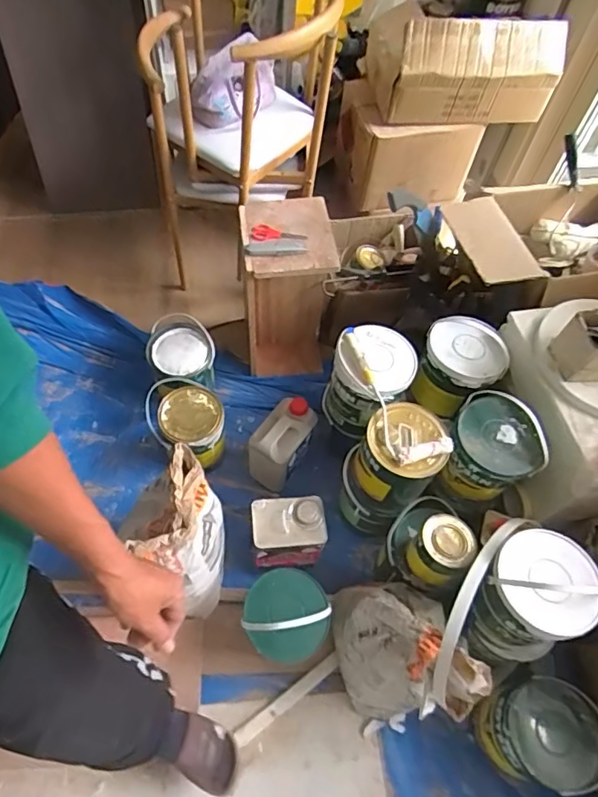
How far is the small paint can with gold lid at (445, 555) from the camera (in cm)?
110.1
